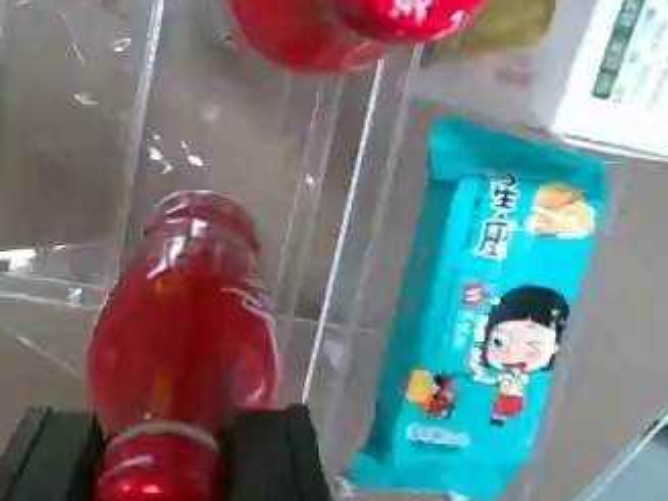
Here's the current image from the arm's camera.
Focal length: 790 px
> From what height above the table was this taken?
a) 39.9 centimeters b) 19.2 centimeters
a)
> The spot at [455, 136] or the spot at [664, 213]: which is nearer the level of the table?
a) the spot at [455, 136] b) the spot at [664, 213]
b)
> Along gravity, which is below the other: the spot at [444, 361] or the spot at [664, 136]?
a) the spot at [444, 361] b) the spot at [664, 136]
a)
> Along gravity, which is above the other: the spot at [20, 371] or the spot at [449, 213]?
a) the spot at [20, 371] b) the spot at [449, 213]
b)
